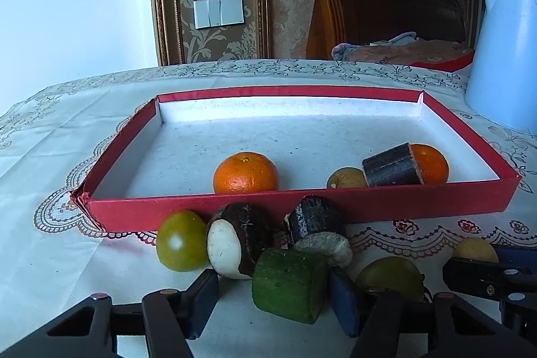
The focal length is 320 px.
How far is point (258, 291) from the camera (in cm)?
13.8
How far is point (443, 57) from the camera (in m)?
1.246
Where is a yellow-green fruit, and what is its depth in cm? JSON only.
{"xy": [472, 247], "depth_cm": 15.1}
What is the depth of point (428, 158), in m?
0.213
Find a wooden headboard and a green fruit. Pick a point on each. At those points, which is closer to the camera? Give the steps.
Wooden headboard: pixel (364, 4), depth ≈ 117.3 cm
Green fruit: pixel (180, 238), depth ≈ 16.2 cm
Depths: 16.2 < 117.3
Closer: green fruit
